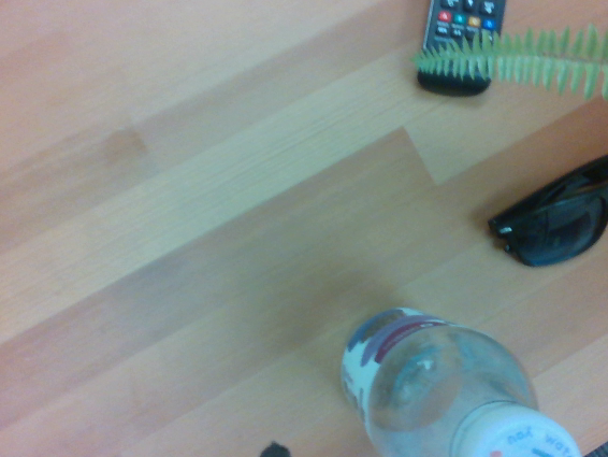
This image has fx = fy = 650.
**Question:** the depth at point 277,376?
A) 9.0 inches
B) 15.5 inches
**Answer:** B)

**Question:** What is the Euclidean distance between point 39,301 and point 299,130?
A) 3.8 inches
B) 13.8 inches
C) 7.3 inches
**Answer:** C)

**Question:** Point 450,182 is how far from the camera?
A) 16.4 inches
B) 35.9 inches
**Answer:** A)

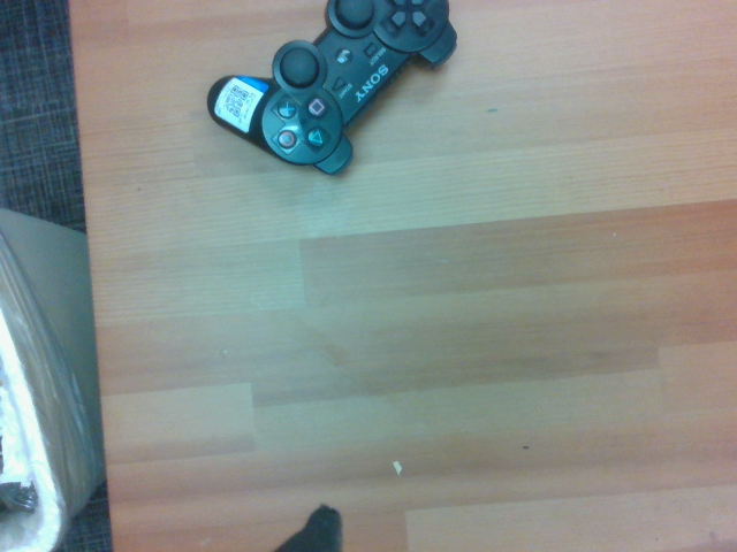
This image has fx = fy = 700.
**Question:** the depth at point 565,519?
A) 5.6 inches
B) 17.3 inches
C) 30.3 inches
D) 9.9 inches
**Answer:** B)

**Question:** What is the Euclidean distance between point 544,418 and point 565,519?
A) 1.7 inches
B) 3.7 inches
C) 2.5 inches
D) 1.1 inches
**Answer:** C)

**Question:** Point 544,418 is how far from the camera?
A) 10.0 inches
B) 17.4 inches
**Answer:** B)

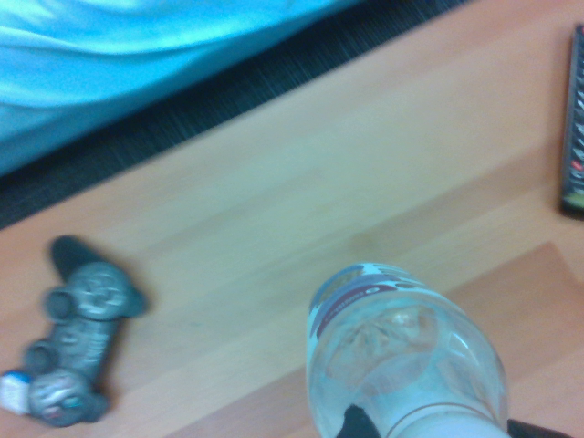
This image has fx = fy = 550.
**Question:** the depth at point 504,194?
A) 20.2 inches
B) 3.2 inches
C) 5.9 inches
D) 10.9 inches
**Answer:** A)

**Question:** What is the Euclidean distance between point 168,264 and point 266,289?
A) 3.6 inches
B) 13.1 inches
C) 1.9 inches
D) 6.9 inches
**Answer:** A)

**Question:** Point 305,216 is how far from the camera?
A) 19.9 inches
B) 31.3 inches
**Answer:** A)

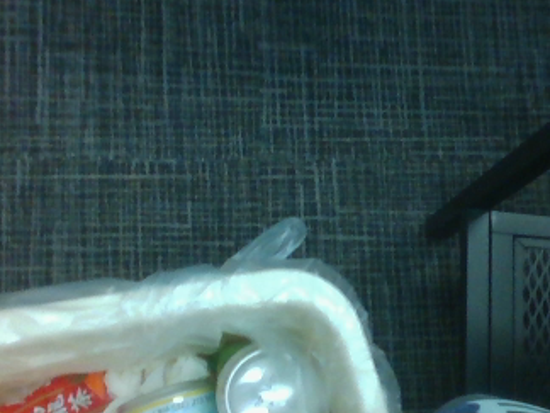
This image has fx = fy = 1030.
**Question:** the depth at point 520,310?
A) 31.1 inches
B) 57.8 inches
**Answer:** A)

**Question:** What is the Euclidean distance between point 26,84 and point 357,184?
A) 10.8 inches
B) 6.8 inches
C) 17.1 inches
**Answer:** A)

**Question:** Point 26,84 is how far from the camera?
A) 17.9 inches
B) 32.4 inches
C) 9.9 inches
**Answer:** B)

